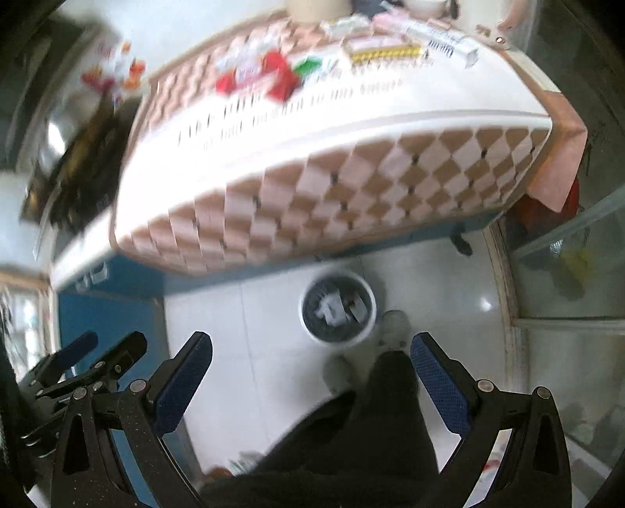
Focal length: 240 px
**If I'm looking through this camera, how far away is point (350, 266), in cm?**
100.9 cm

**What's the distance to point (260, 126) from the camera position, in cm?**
30.2 cm

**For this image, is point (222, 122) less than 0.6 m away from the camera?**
Yes

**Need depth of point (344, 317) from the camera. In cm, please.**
88.9 cm

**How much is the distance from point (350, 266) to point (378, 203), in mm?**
619 mm

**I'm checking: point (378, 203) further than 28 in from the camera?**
No

